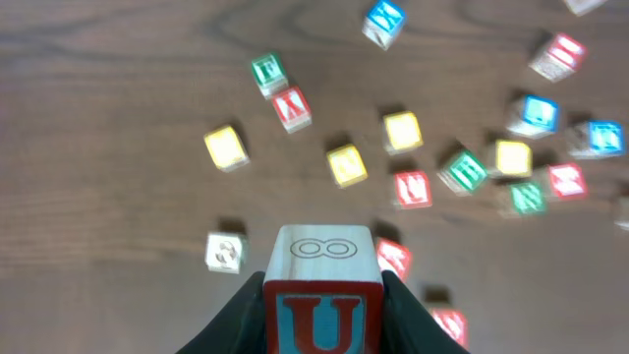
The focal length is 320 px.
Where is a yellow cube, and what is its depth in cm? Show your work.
Pixel: (344, 158)
Edge pixels: (339, 147), (353, 183)
Size in the image = sqrt((353 - 339)^2 + (183 - 147)^2) = 39 px
Real size: about 3.9 cm
Depth = focal length * real size / size in the image = 320 * 3.9 / 39 = 32.0 cm
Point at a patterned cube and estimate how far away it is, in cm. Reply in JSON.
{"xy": [555, 63], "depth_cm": 33.6}
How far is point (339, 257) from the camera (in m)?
0.087
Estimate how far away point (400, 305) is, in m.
0.071
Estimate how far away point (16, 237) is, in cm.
34.0
